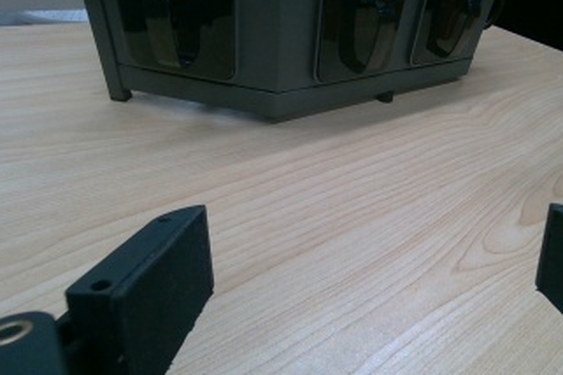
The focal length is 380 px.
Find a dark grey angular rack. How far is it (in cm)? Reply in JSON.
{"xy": [297, 42], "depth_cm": 28.2}
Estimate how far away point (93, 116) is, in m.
0.300
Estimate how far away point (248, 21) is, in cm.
26.7
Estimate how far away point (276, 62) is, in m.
0.284
